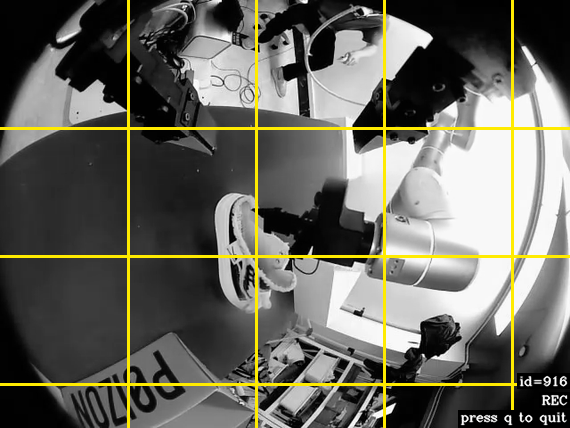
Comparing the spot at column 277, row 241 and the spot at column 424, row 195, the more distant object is the spot at column 277, row 241.
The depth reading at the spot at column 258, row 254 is 34.3 centimeters.
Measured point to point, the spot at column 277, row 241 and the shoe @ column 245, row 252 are 7.6 centimeters apart.
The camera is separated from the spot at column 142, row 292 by 22.0 centimeters.
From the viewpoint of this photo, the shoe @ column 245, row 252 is 28.8 centimeters away.
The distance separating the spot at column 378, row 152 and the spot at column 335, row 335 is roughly 212.7 centimeters.
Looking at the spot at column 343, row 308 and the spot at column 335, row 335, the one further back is the spot at column 335, row 335.
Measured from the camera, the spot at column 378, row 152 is 137.0 centimeters away.
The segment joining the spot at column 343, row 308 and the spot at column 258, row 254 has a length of 142.2 centimeters.
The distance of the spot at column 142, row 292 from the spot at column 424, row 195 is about 47.3 centimeters.
